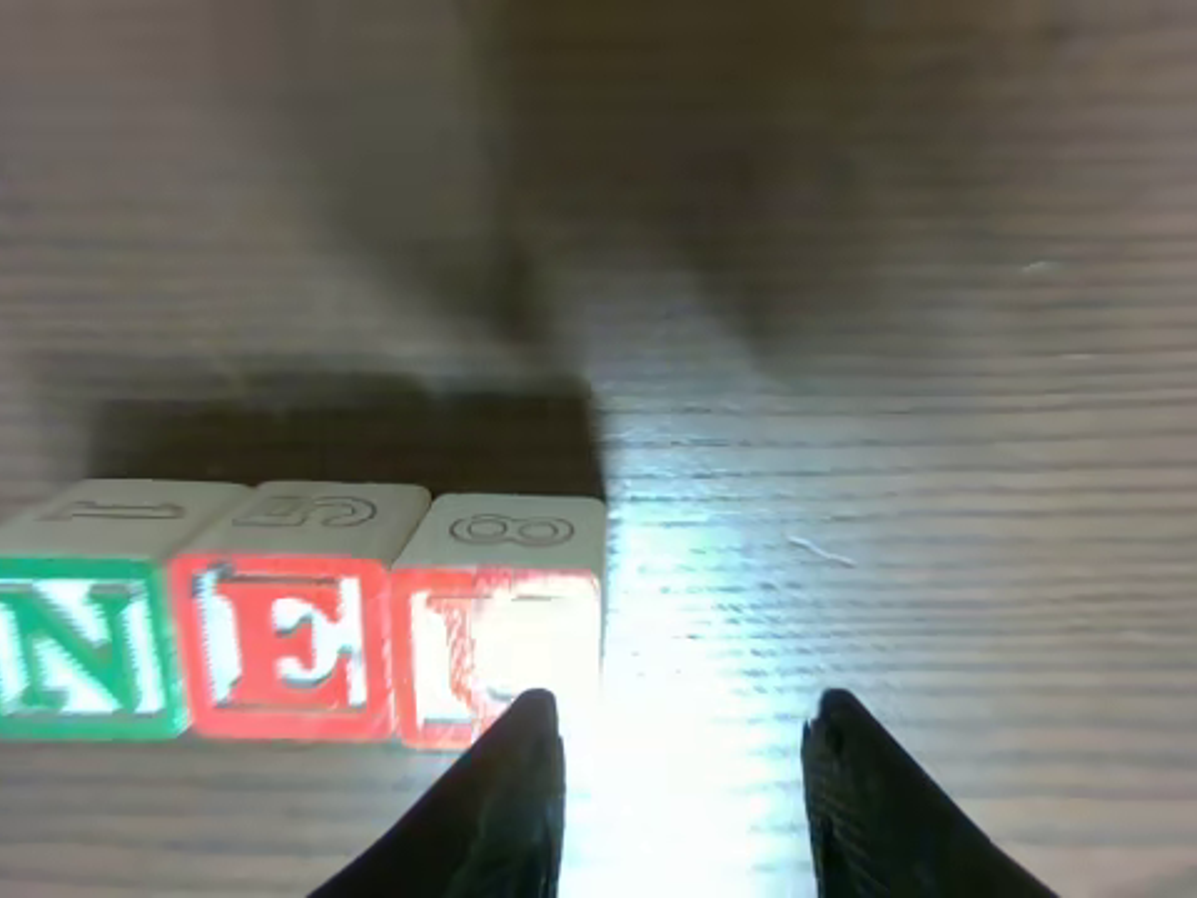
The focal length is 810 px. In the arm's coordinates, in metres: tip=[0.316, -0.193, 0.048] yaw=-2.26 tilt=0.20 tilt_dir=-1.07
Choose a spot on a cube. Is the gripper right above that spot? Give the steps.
Cube: at (53, 582)
Where the gripper would land: (649, 564)
Error right in the picture ≈ -0.082 m
Error up in the picture ≈ 0.011 m (measured parallel to the ground, though from here the point appears below the landing spot)
Picture right, in the arm's axes = (cos(yaw), sin(yaw)) = (cos(-2.26), sin(-2.26)) = (-0.636, -0.772)
Picture up, in the arm's axes = (-sin(yaw), cos(yaw)) = (0.772, -0.636)
Move = error right × picture right + error up × picture up = -0.082 × (-0.636, -0.772) + 0.011 × (0.772, -0.636) = (0.061, 0.056) m
Goal = tip + move = (0.316, -0.193) + (0.061, 0.056) = (0.377, -0.137) m
Length of the move = √(0.061² + 0.056²) = 0.083 m
Lined up (within 0.02 m)? 0.083 ≥ 0.02, so no
